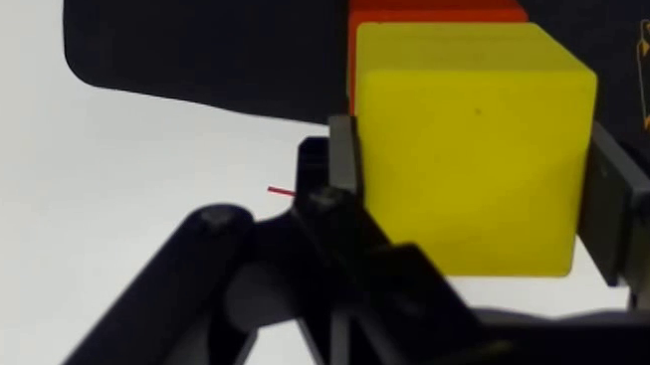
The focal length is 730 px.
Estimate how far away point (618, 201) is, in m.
0.142
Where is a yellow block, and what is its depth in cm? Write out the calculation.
Location: (478, 92)
Opposite edges: (361, 149), (586, 149)
Size in the image = 586 - 361 = 225 px
Real size ≈ 4.9 cm
Depth = focal length * real size / size in the image = 730 * 4.9 / 225 = 15.9 cm
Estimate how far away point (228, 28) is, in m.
0.369
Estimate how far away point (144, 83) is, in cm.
38.3
